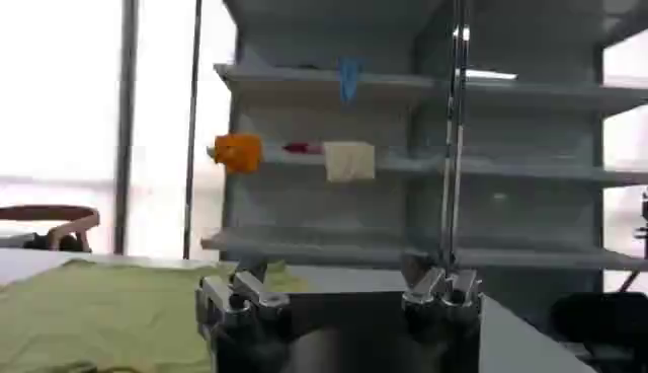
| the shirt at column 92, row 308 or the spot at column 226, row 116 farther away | spot at column 226, row 116 |
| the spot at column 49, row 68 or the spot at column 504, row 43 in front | spot at column 504, row 43 |
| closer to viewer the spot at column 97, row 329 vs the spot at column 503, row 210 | spot at column 97, row 329 |
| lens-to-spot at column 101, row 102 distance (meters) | 1.9 |
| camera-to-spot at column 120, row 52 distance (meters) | 1.9 |
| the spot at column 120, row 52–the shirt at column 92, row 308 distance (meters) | 1.9 |
